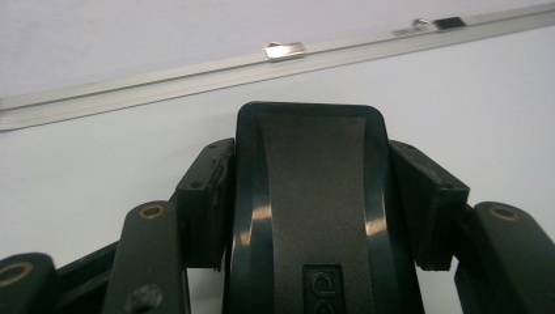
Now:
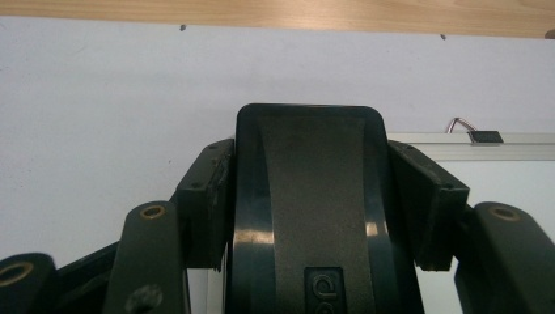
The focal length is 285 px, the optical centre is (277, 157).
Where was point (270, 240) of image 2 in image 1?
moved
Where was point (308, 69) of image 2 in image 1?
[99, 25]
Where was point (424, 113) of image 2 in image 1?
[237, 45]
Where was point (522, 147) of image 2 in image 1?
[334, 55]
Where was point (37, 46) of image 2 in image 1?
out of view
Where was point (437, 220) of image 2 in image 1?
on the gripper
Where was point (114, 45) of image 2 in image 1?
out of view
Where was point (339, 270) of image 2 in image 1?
on the gripper
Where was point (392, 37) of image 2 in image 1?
out of view
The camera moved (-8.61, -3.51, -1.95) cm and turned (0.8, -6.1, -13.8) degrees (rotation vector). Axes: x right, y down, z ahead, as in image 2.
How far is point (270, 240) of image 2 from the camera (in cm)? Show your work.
In image 1: it moved, so can't triangulate
Estimated depth ≈ 7.1 cm
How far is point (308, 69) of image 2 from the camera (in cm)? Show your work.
In image 1: (99, 25)
Lens distortion: small
With the camera's turn undone = (99, 25) rotated by (-0.8, 6.1, 13.8) degrees = (173, 4)
Shift in x = 173 - 308 = -135 px
Pixels from centre = 173 - 277 = -104 px
Depth = (focal length × move right - pixels from centre × move ahead) / shift = (285 × (-8.61) - (-104) × (-1.95)) / (-135) = (-2453.85 - 202.8) / (-135) = -2656.65 / (-135) = 19.7 cm
